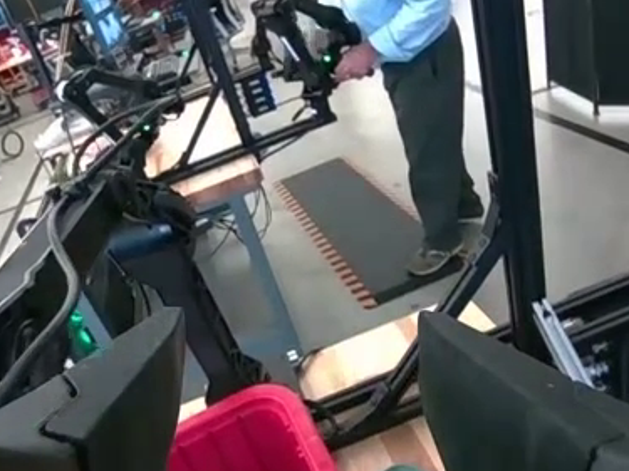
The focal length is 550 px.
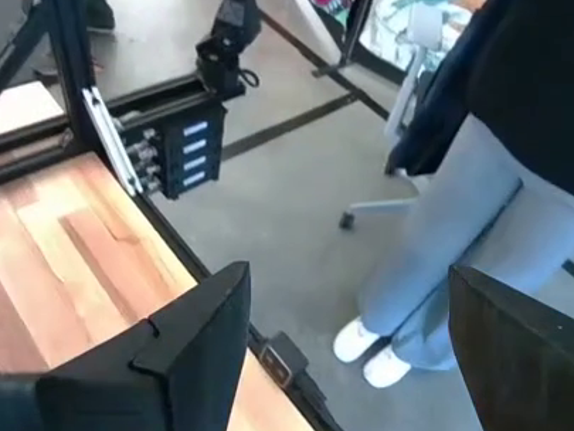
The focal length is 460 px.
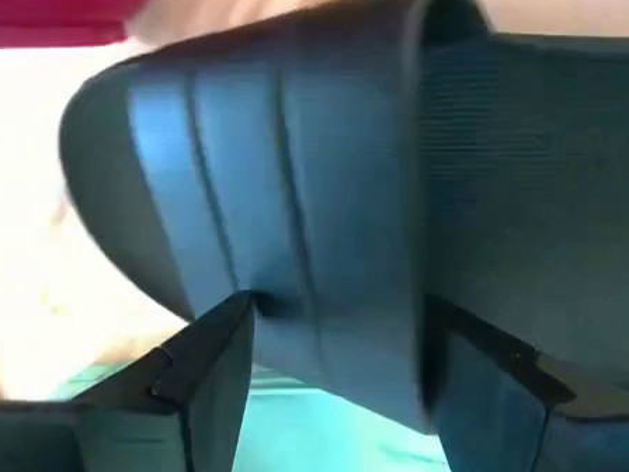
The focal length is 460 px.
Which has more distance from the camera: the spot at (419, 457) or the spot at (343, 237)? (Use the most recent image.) The spot at (419, 457).
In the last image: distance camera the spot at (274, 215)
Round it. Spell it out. Nine centimetres.
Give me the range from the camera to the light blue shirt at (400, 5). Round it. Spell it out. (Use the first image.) One hundred sixty centimetres.
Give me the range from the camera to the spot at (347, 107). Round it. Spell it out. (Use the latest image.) Eight centimetres.
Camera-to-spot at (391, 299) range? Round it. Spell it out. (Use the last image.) Nine centimetres.
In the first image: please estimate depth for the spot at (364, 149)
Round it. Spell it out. Three hundred sixty-three centimetres.
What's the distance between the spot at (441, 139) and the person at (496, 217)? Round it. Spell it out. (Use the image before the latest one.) Twenty-nine centimetres.
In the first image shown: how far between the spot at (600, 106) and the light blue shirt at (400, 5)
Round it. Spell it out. One hundred eighty-four centimetres.
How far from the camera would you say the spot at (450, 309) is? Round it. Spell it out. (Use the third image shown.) Nine centimetres.
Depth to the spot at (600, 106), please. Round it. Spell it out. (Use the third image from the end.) Two hundred ninety-six centimetres.
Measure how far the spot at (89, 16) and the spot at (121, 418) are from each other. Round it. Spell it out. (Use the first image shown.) Three hundred five centimetres.
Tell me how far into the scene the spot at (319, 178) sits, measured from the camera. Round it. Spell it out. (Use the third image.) Nine centimetres.
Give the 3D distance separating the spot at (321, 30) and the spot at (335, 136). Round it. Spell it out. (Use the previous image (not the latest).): Eighty-six centimetres.
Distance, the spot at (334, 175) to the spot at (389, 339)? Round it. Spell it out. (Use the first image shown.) Two hundred sixty-six centimetres.
